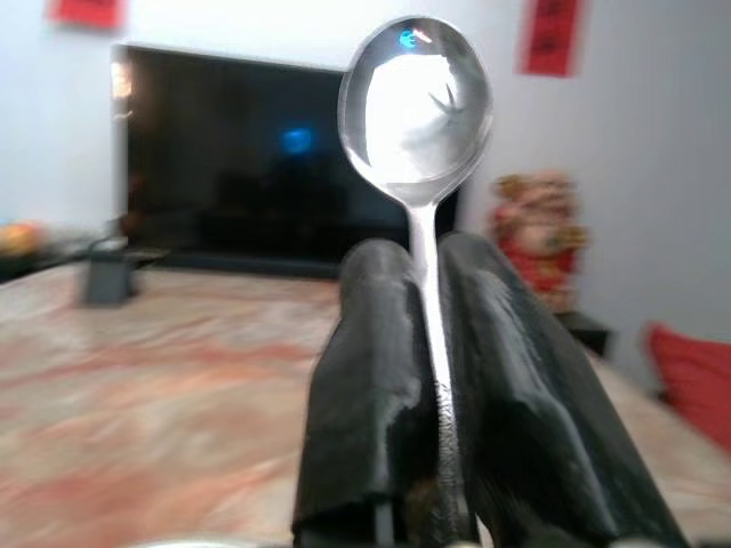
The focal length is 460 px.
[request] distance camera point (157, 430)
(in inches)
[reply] 13.6 in
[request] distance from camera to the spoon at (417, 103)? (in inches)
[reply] 4.8 in
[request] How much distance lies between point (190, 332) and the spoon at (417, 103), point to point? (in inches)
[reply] 18.9 in
